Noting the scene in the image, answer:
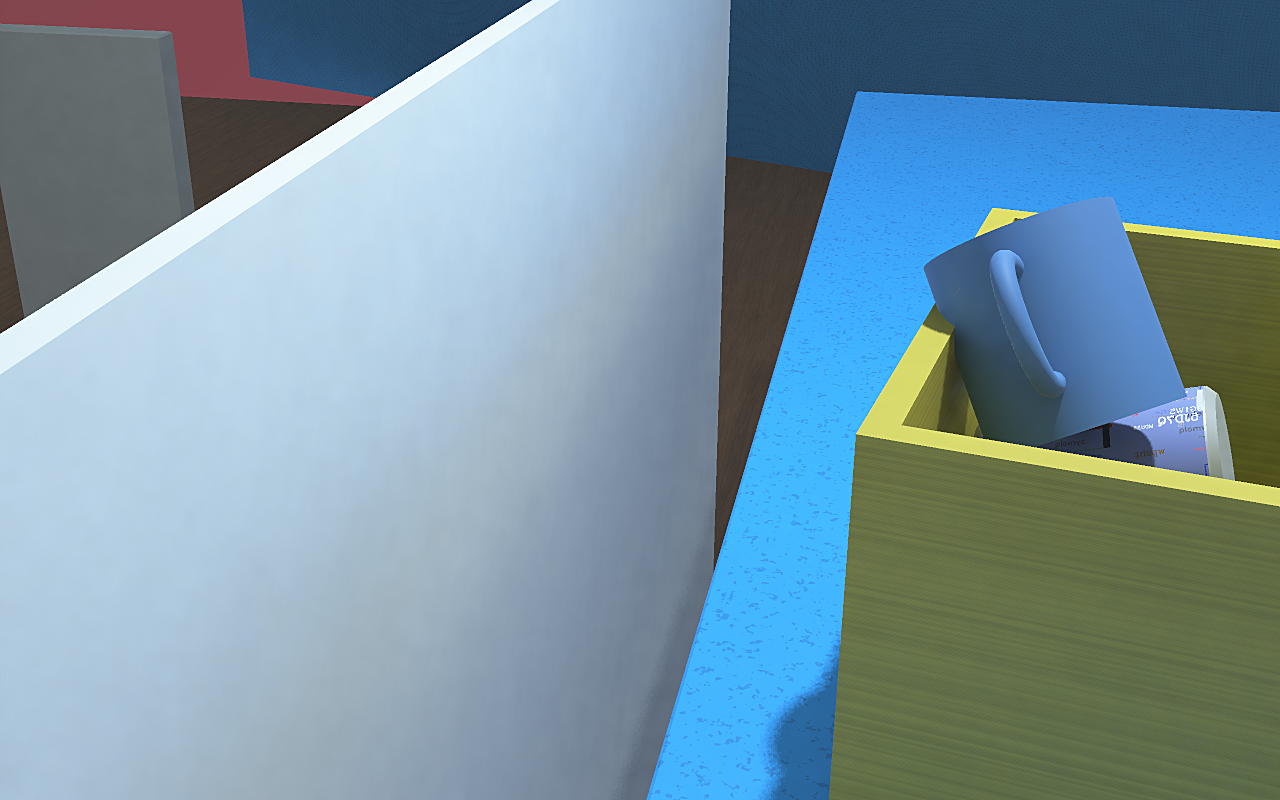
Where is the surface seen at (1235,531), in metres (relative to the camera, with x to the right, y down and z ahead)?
(0.201, 0.044, 0.495)

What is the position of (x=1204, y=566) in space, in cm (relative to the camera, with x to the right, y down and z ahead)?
(19.4, 5.7, 50.4)

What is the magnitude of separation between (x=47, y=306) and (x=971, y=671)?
36.5 centimetres

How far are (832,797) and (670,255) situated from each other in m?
1.15

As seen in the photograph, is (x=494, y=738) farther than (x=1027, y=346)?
Yes

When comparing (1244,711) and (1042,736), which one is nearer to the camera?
(1244,711)

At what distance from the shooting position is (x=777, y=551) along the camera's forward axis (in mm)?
888

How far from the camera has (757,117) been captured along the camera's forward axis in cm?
481.7

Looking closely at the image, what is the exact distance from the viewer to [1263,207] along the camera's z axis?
1533 mm

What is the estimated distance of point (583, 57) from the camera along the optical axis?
1199 millimetres

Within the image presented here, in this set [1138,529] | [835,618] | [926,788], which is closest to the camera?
[1138,529]

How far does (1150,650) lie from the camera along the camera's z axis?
52.3 centimetres

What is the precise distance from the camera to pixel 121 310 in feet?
1.75

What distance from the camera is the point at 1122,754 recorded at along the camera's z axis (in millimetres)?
544

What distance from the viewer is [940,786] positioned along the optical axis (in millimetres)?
580

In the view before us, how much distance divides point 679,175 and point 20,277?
2020 millimetres

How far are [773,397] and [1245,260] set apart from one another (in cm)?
41.7
